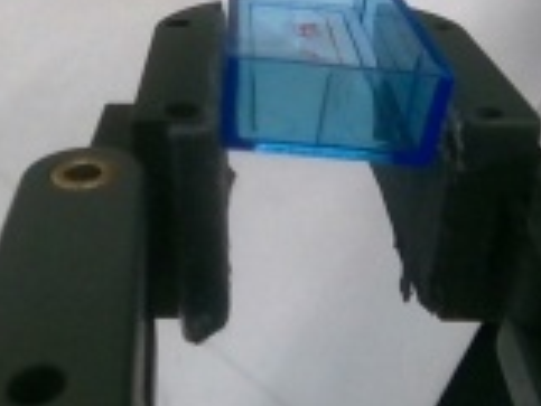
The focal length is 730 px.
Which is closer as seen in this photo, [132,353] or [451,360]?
[132,353]

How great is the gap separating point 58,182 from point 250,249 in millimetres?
142

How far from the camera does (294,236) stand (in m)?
0.22

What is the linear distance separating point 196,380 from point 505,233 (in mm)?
125

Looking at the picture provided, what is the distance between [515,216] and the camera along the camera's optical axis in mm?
89

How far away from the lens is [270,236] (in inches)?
8.70

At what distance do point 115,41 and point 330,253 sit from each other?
0.10 metres

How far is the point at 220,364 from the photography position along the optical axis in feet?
0.66

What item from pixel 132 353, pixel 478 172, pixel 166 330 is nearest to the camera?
pixel 132 353

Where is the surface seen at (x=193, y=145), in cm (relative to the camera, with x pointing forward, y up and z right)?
(8.2, 0.7, -0.9)

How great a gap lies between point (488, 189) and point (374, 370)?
0.13 m

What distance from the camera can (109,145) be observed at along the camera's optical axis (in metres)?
0.09

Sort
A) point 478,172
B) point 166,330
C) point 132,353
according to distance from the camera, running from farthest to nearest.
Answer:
point 166,330 > point 478,172 > point 132,353

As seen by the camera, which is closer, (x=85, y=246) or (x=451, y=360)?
(x=85, y=246)

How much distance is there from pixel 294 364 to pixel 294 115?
0.419 ft

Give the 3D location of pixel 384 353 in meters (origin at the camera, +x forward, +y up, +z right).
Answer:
(0.212, -0.042, 0.032)

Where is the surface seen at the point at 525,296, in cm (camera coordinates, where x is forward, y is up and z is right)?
(8.8, -1.1, 3.0)

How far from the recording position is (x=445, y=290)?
0.09 metres

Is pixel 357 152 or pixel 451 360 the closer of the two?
pixel 357 152

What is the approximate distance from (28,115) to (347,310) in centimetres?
11.3

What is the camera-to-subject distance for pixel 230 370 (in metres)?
0.20

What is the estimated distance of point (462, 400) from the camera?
9.20 inches

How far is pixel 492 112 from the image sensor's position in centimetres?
8.8
